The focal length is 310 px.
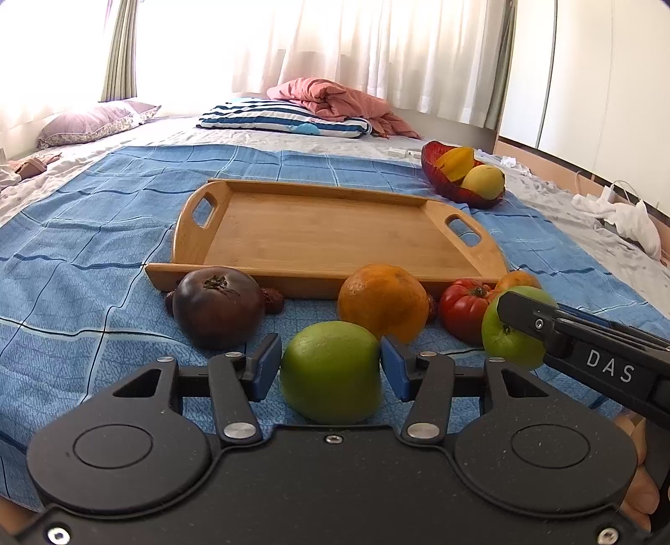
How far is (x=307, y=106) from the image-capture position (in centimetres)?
117.0

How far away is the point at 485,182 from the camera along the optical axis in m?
0.577

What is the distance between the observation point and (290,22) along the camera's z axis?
1325 millimetres

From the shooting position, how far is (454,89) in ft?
5.300

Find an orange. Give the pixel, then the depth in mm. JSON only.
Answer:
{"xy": [383, 300], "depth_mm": 205}

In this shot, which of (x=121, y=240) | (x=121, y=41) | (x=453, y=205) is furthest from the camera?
(x=121, y=41)

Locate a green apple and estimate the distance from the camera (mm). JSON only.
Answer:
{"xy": [330, 370], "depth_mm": 128}

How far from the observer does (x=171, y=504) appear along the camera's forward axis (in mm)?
36

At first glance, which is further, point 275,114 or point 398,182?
point 275,114

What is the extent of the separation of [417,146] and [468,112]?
781mm

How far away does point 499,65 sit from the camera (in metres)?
1.510

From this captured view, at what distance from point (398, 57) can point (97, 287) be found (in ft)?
6.078

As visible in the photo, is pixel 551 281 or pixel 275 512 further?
pixel 551 281

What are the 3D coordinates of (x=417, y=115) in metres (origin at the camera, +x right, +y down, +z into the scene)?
(0.508, -0.899, 1.696)

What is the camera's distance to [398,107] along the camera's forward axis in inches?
64.85

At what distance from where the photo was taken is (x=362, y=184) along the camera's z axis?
58.8 cm

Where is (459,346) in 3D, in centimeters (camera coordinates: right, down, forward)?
(10.2, 6.7, 23.5)

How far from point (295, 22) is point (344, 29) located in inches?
11.10

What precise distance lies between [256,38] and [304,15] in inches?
11.68

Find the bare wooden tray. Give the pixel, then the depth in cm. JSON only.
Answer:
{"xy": [335, 234], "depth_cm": 37.0}
